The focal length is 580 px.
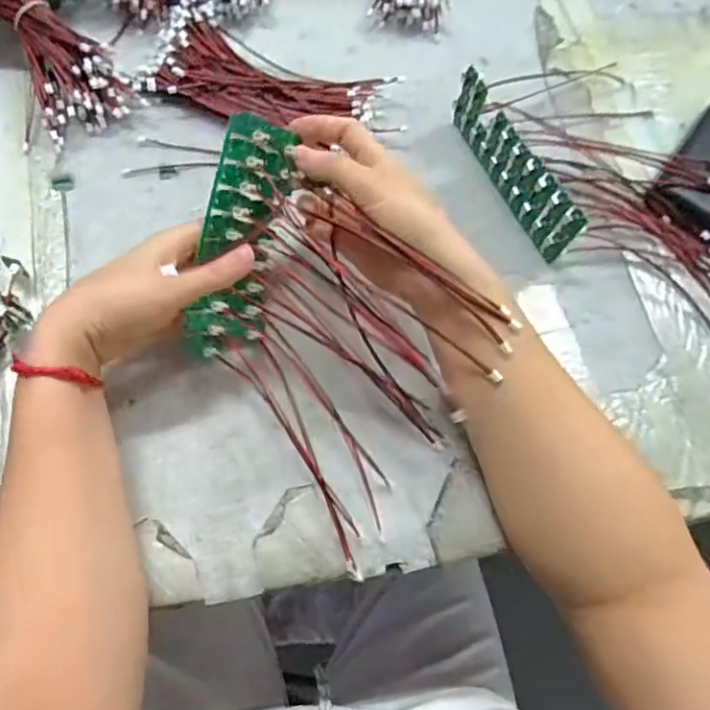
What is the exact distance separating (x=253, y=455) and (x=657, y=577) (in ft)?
0.808

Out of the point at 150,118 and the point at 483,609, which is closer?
the point at 150,118

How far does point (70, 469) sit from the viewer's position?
0.304 m

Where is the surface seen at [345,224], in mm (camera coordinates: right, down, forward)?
(-8, -85, 384)

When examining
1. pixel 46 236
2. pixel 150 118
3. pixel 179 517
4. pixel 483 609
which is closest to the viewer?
pixel 179 517

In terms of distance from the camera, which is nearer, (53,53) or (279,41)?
(53,53)

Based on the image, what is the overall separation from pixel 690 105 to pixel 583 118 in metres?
0.106

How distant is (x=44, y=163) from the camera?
17.65 inches

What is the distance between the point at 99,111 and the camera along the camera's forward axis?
0.461 metres

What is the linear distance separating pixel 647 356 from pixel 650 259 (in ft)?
0.291

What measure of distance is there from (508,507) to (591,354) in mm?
157

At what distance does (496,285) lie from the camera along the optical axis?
37.6cm

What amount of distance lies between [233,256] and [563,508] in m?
0.251

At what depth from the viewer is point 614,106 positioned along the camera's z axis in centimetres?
58.8

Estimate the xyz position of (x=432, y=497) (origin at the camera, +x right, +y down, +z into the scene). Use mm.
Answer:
(49, 97, 407)

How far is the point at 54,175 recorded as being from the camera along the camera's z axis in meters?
0.447

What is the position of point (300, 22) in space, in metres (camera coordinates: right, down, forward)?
(-0.056, -0.322, 0.564)

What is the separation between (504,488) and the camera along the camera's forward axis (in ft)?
1.274

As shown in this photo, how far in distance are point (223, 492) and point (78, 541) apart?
10.5 centimetres

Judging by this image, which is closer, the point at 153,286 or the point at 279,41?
the point at 153,286

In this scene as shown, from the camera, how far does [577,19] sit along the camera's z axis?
2.050 ft

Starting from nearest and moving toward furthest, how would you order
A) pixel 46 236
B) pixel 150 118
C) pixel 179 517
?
pixel 179 517 → pixel 46 236 → pixel 150 118

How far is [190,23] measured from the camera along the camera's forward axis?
492mm
